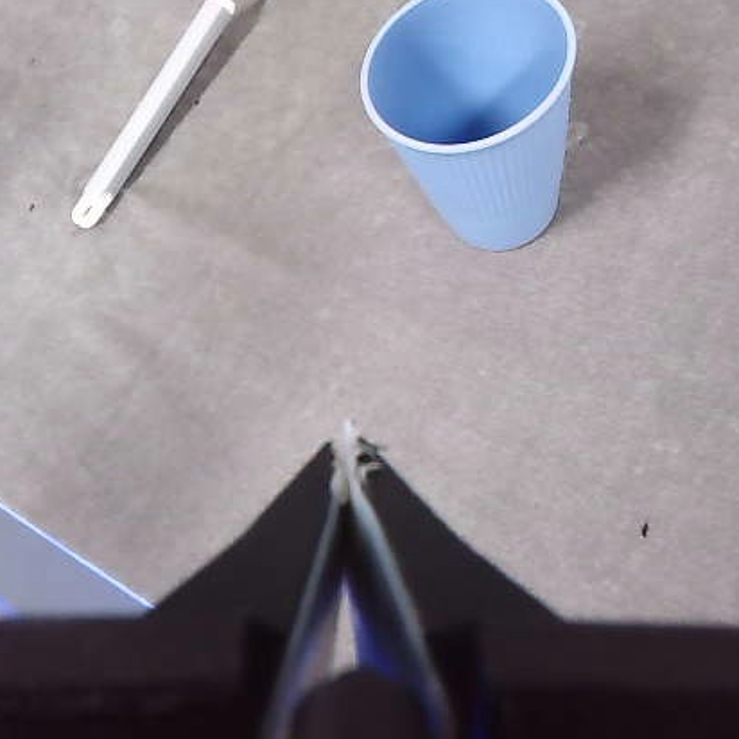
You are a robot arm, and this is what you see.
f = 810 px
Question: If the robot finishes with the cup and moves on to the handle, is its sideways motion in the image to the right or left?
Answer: left

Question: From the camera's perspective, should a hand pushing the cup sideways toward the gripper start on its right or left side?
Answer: right

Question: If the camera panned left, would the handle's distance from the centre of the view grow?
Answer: no

